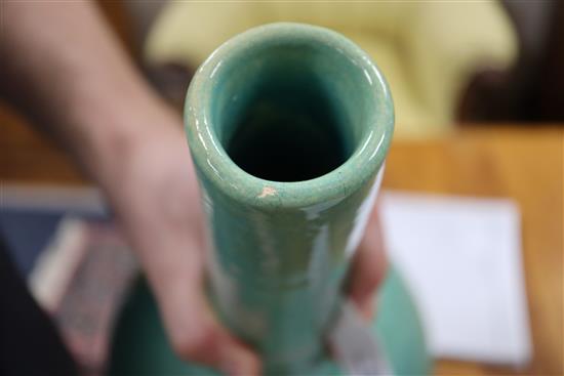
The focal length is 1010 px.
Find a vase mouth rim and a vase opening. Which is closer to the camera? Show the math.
Vase mouth rim: pixel (271, 189), depth ≈ 38.2 cm
Vase opening: pixel (288, 112), depth ≈ 46.3 cm
Compare the depths: 38.2 < 46.3
Closer to the camera: vase mouth rim
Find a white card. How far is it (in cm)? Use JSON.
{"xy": [462, 274], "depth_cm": 83.4}
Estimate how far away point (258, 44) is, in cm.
41.5
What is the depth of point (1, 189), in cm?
99.0
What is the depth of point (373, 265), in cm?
55.4
